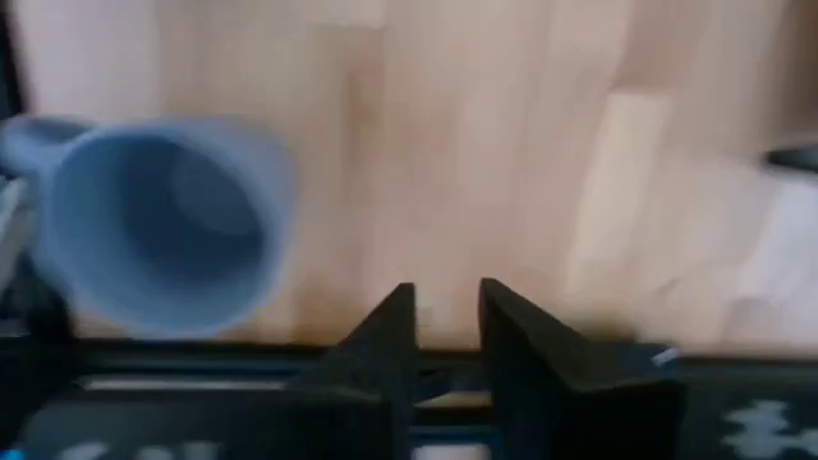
Should the end effector go left or right so it's aligned with the mug near (162,193)?
=> left
Would a 10 in advance of the TCP along its approach vector fall short of the mug near (162,193)?
=> No.
